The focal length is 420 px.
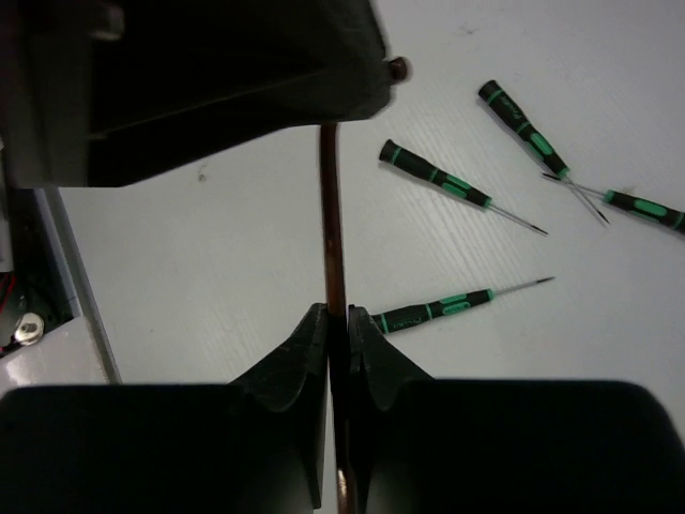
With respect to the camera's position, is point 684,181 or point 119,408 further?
point 684,181

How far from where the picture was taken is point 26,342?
0.37 m

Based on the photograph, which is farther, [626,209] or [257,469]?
[626,209]

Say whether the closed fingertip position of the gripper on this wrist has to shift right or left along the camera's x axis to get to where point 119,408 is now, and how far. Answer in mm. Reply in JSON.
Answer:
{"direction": "left", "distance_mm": 17}

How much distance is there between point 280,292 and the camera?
35.1cm

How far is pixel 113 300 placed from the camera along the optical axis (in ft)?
1.23

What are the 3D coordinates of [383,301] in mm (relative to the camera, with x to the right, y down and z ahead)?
(36, 37, 336)

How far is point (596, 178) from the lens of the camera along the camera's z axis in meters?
0.33

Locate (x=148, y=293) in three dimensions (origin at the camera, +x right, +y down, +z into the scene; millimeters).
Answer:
(-168, 34, 370)

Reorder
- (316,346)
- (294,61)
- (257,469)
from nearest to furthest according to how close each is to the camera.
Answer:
(257,469), (294,61), (316,346)

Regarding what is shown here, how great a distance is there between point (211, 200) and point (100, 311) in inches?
5.52

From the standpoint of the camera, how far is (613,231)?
31.8cm

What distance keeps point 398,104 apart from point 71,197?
322 mm

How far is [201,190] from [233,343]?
14.1cm

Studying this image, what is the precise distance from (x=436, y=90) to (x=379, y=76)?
305 mm

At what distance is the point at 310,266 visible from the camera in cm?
35.1

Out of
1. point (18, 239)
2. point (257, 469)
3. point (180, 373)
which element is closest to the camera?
point (257, 469)

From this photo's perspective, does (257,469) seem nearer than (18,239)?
Yes

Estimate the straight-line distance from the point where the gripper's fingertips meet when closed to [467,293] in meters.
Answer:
0.20

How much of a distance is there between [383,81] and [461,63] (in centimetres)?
31.7

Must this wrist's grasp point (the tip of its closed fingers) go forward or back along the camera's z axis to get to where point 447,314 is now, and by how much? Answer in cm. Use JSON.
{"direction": "forward", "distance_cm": 17.3}

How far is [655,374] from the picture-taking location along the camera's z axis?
29.5 cm

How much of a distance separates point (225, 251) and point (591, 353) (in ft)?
0.98

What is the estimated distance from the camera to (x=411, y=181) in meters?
0.35

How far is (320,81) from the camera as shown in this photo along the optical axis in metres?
0.08

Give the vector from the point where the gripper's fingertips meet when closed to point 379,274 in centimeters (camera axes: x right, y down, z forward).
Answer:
(3.3, -0.5, 19.1)

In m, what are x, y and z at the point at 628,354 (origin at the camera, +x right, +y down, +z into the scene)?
(0.209, 0.072, 0.300)
